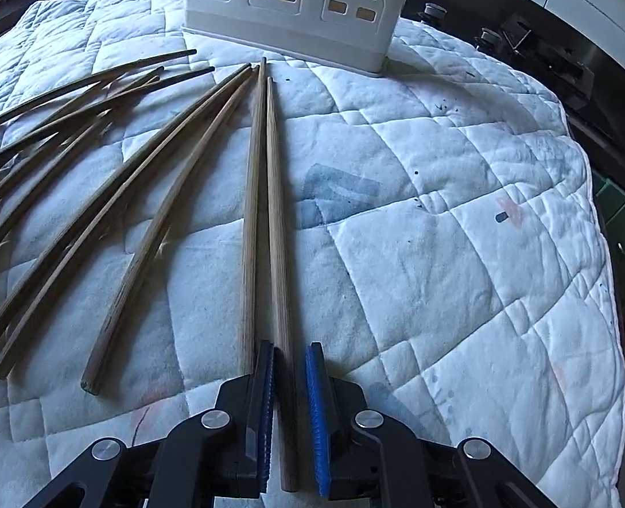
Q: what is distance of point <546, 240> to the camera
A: From where the picture was taken, point <546, 240> is about 7.7 in away.
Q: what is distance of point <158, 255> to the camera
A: From where the picture was taken, point <158, 255> is about 5.5 in away.
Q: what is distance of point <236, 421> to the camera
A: From where the picture was taken, point <236, 421> is about 3.0 in away.
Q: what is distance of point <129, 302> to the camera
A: From where the picture was taken, point <129, 302> is about 4.9 in away.
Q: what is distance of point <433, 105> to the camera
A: From where the picture was taken, point <433, 105> is about 10.1 in away.
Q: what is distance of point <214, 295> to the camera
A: From where the picture was taken, point <214, 295> is about 5.3 in away.
